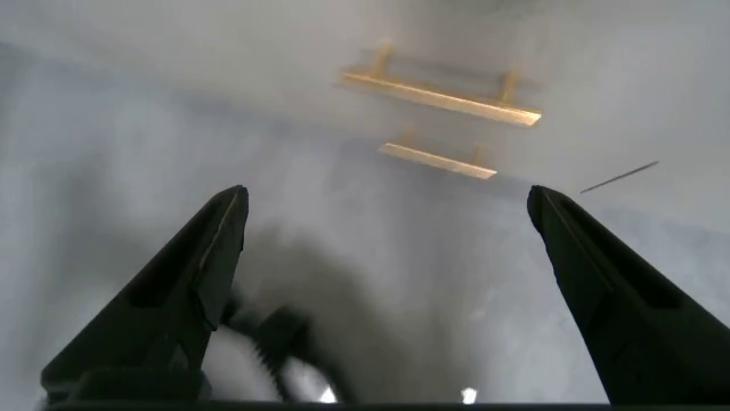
In camera coordinates, pixel 207,41 has a depth of 37.5 cm.
In camera coordinates, pixel 456,248 has a depth of 66.5 cm.
In camera coordinates, pixel 260,178 has a depth of 73.9 cm.
In camera coordinates, pixel 443,231 has a depth of 67.1 cm.
